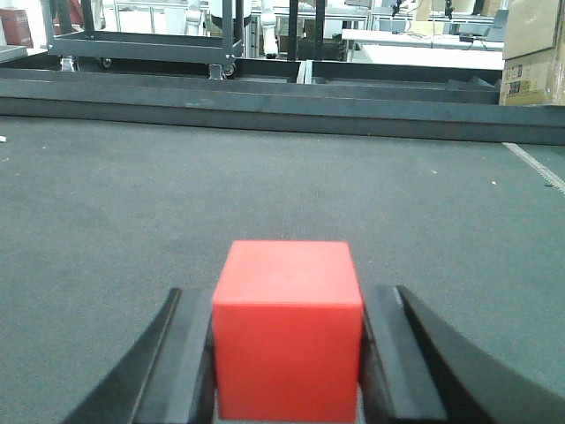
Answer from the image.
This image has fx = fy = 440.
Is the spot at x=456, y=364 nearer to the camera than the spot at x=306, y=364, or the other way round? Answer in JSON. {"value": "spot at x=456, y=364"}
What is the distance between the camera and the spot at x=486, y=227 (centimetres)? Answer in JSON. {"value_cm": 61.2}
I want to know how far the spot at x=36, y=145 is from the camera. I need it in centimetres. Answer in JSON. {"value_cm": 81.4}
How much more distant from the viewpoint is the spot at x=221, y=283 than the spot at x=428, y=371 (centimetres)? Answer in JSON. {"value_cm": 2.0}
What's the distance from my viewpoint to the spot at x=397, y=200 (centimetres)? Answer in JSON. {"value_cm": 67.4}
Measure how far the spot at x=36, y=145 and the spot at x=456, y=364 are from each other. I need it in centimetres. Answer in JSON. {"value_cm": 89.1}
